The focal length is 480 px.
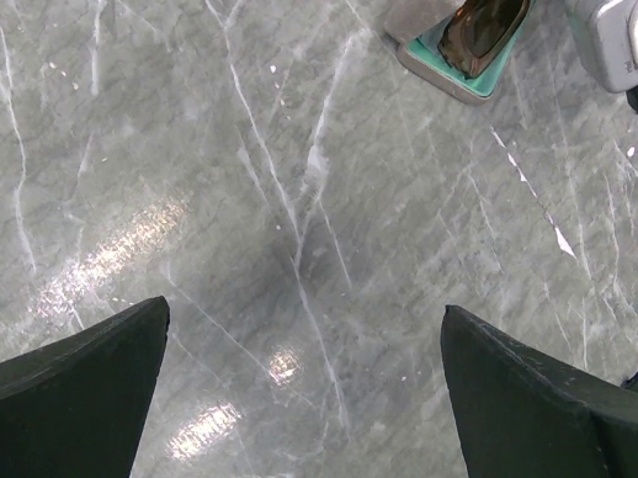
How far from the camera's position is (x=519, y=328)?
0.326m

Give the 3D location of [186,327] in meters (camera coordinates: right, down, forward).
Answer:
(-0.077, 0.051, 0.279)

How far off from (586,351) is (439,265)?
0.431 ft

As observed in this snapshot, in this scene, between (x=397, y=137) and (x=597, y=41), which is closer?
(x=597, y=41)

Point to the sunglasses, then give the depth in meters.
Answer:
(490,14), 0.286 meters

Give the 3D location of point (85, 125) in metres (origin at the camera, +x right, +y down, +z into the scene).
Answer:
(-0.130, -0.063, 0.271)

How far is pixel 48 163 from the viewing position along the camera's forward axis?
0.266 meters

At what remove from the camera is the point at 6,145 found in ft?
0.858

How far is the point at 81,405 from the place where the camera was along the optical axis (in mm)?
96

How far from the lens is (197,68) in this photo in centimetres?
28.4

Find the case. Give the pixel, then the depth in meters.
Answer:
(458, 75), 0.305 meters

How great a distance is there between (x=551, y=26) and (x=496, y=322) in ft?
0.684

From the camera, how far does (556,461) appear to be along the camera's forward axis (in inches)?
2.93

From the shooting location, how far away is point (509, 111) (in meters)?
0.328

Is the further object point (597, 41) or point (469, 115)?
point (469, 115)

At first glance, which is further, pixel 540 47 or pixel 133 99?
pixel 540 47

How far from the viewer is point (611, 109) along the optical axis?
0.346 m

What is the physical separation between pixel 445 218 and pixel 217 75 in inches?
6.58
